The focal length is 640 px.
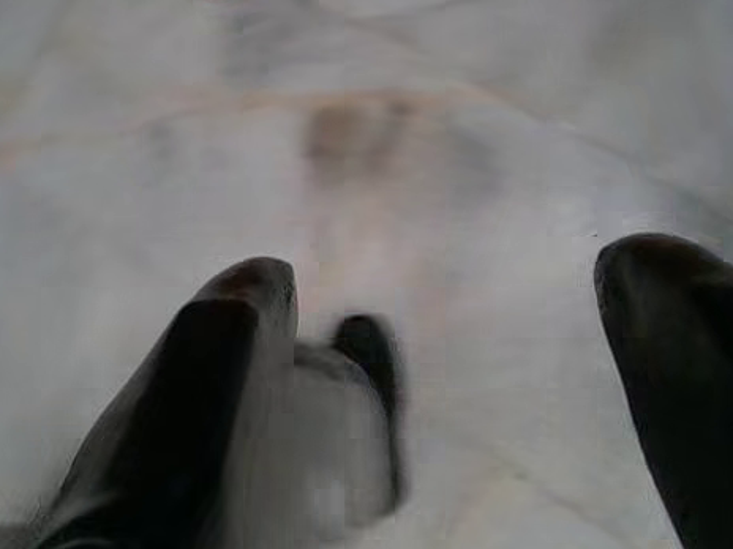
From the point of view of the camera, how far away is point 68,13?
728 mm

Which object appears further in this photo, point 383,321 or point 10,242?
point 10,242

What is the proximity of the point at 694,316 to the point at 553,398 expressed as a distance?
0.553 m

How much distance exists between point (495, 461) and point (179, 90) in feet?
1.670

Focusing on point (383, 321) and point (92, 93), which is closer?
point (383, 321)

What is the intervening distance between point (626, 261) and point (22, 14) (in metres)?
0.836

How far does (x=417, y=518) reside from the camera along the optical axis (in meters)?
0.608

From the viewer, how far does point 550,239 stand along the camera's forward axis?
0.610 meters

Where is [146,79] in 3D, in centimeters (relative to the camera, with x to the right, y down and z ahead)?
(-24.9, -22.1, 70.9)

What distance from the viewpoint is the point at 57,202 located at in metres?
0.720

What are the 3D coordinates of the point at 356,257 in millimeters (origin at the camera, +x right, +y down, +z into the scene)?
(-10, -17, 634)

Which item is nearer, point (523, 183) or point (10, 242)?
point (523, 183)

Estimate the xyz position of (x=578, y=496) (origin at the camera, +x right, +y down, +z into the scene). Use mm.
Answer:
(193, 201, 593)

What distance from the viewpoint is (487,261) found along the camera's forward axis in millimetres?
615

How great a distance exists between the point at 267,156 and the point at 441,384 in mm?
289

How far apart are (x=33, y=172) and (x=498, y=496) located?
615 millimetres

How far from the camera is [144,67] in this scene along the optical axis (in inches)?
27.99

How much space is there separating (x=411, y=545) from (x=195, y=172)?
0.434m

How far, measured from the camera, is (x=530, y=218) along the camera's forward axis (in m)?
0.613

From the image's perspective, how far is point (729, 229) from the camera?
61.1 centimetres

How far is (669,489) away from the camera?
8.2 centimetres
